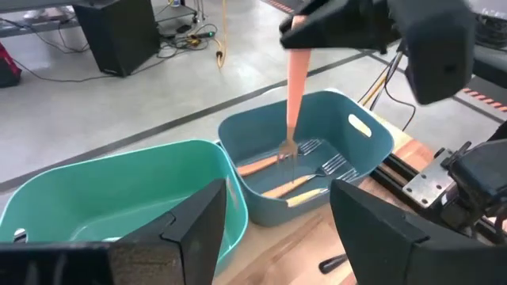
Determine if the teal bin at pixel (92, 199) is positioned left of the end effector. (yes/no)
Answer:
Yes
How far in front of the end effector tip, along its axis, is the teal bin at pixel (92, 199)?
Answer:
244 millimetres
